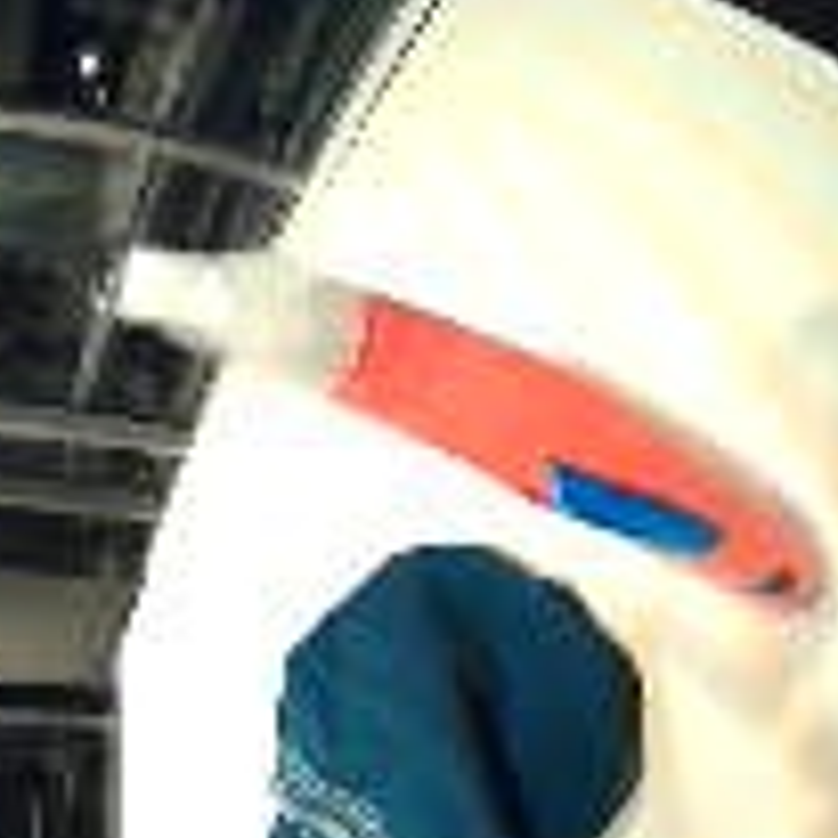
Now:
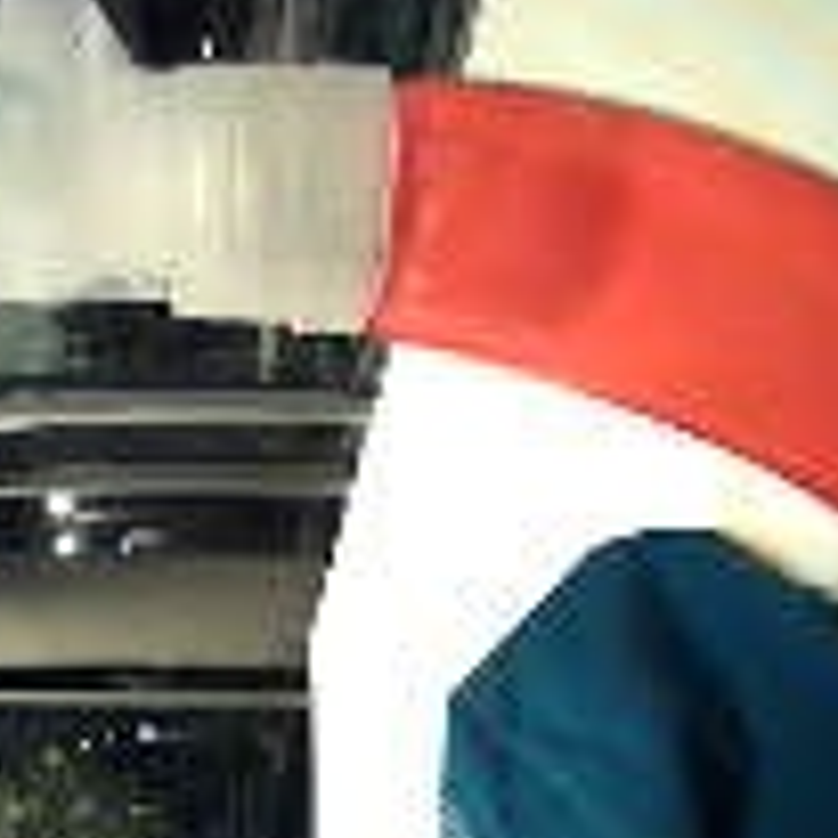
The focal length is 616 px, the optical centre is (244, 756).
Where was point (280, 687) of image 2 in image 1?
[73, 708]
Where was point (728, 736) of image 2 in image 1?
[487, 674]
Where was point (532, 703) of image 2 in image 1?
[348, 658]
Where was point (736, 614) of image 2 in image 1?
[492, 595]
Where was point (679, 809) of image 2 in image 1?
[455, 714]
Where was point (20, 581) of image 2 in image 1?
out of view
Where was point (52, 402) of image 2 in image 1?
out of view
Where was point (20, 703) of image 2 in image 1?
out of view
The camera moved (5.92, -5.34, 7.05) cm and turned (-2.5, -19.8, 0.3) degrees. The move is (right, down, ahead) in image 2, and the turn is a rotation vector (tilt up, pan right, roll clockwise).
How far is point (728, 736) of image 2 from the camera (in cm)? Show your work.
Same point in image 1: (487, 674)
Lens distortion: too large to triangulate
Estimated depth ≈ 19.8 cm
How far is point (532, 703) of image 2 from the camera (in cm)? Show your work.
Same point in image 1: (348, 658)
Lens distortion: too large to triangulate
Estimated depth ≈ 25.6 cm
